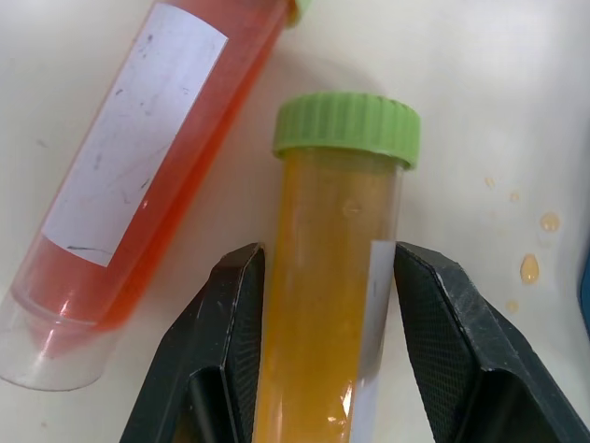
Q1. At what distance from the camera does the white label located at <137, 177> appear? Answer in centimeters. Round it.
A1. 8

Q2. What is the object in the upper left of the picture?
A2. It is a clear plastic tube holding reddish liquid, with a white label on its side.

Q3. How far is the green cap located at <349, 127> located from the white label located at <137, 177>? Answer in centimeters. Round it.
A3. 5

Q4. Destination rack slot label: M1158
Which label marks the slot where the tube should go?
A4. M1158

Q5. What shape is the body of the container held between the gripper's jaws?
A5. A long cylinder

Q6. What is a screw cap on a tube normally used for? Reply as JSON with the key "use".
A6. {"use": "sealing the tube so its contents do not spill"}

